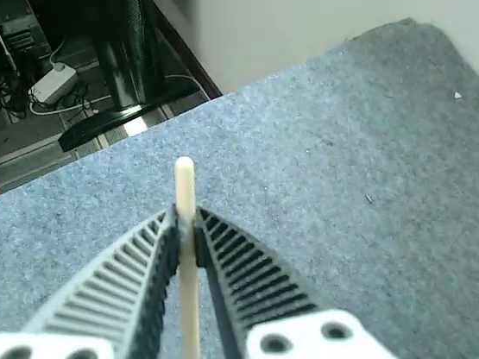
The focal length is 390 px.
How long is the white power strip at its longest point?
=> about 6.7 in
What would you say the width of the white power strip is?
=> about 3.8 in
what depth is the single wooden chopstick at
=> about 4.9 in
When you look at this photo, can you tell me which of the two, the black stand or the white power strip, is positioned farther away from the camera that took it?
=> the white power strip
